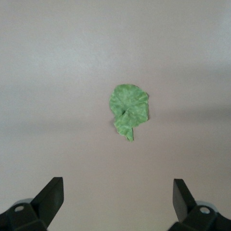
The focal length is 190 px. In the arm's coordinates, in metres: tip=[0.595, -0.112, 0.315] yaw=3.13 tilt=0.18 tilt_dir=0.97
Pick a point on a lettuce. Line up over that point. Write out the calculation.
Lettuce: at (129, 110)
Spot straight below the gripper: (138, 112)
Error right in the picture ≈ -0.024 m
Error up in the picture ≈ 0.007 m
Picture right, in the arm's axes = (cos(yaw), sin(yaw)) = (cos(3.13), sin(3.13)) = (-1.000, 0.012)
Picture up, in the arm's axes = (-sin(yaw), cos(yaw)) = (-0.012, -1.000)
Move = error right × picture right + error up × picture up = -0.024 × (-1.000, 0.012) + 0.007 × (-0.012, -1.000) = (0.024, -0.007) m
New position = tip + move = (0.595, -0.112) + (0.024, -0.007) = (0.619, -0.119) m
Length of the move = √(0.024² + (-0.007)²) = 0.025 m
Lined up already (within 0.02 m)? 0.025 ≥ 0.02, so no
